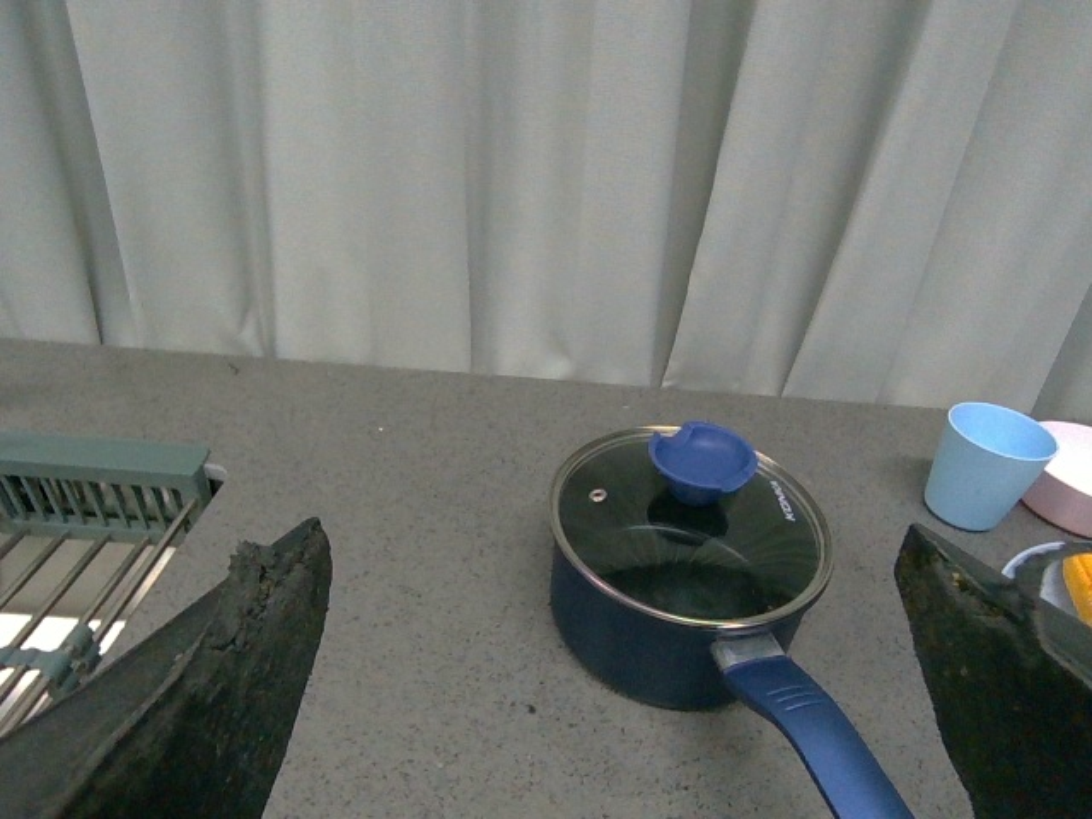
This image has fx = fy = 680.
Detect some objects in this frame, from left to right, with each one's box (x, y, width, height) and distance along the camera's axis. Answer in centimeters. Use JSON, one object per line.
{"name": "light gray curtain", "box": [0, 0, 1092, 421], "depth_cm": 58.4}
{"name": "dish rack", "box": [0, 432, 218, 303], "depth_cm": 59.1}
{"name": "dark blue cooking pot", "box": [551, 421, 360, 398], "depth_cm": 34.4}
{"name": "light blue cup", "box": [925, 403, 133, 128], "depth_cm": 51.0}
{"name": "yellow object", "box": [1063, 553, 29, 73], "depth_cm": 47.9}

